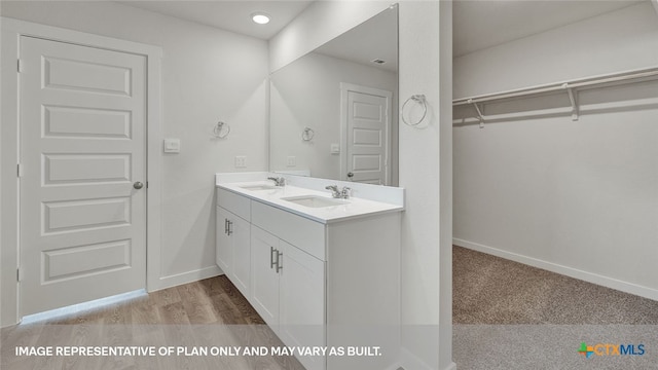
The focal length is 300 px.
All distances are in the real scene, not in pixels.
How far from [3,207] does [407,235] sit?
2601 mm

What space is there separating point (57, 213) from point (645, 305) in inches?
174

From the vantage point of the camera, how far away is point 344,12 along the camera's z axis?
2035 millimetres

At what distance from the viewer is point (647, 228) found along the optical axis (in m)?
2.40

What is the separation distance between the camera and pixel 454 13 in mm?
2594

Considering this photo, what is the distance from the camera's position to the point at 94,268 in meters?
2.28

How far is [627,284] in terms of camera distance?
2.49 m

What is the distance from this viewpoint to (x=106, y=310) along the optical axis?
2199 millimetres

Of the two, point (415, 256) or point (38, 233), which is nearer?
point (415, 256)

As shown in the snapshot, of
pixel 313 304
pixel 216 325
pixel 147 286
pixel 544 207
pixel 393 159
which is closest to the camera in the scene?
pixel 313 304

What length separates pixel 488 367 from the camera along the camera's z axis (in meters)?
1.58

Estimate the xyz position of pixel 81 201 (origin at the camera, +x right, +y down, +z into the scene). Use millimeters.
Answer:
(-1849, 127, 2213)

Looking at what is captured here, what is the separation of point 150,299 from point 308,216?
5.99 ft

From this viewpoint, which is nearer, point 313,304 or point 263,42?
point 313,304

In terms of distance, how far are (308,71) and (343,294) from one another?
71.9 inches

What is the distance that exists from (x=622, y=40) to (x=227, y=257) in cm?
374

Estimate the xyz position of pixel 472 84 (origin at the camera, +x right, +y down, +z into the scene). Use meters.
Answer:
(1.70, -1.19, 3.51)

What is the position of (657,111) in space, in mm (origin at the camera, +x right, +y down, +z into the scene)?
(2559, -573, 2305)

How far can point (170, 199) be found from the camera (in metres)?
2.57

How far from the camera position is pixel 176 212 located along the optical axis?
2.61 m

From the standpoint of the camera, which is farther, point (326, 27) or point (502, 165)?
point (502, 165)

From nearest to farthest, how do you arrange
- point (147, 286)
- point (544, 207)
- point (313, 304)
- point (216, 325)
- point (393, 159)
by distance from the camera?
point (313, 304) < point (393, 159) < point (216, 325) < point (147, 286) < point (544, 207)

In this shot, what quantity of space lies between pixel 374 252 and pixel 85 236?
7.24 ft
